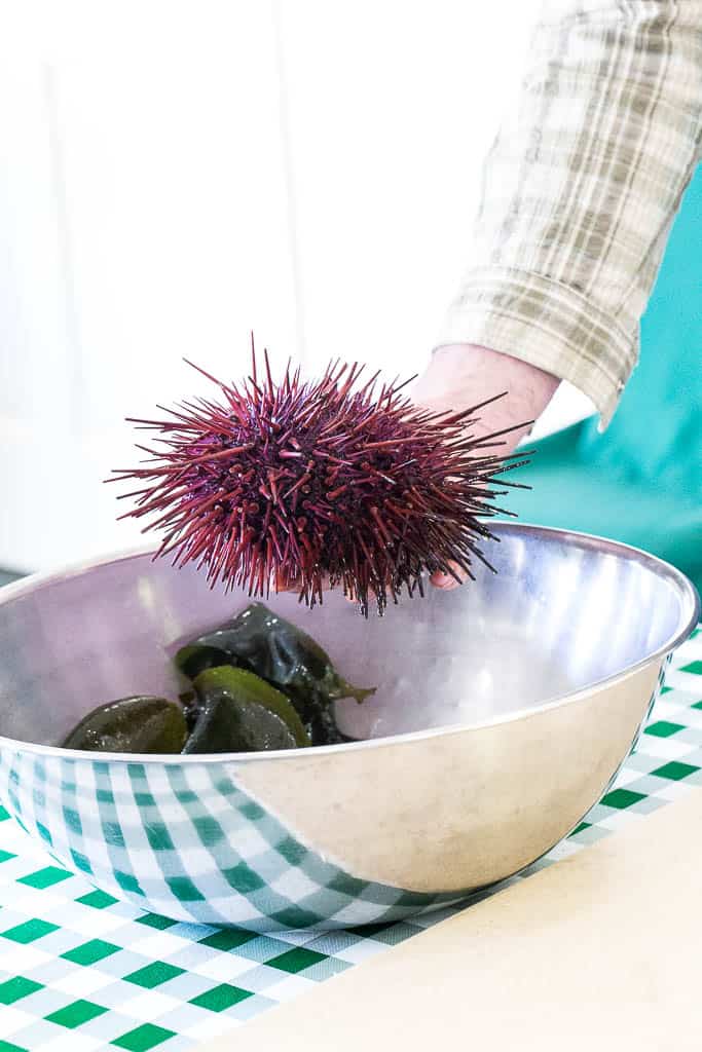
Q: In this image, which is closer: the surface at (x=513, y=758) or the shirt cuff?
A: the surface at (x=513, y=758)
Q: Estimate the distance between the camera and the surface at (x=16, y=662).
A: about 0.911 m
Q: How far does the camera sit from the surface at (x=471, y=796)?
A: about 0.786 m
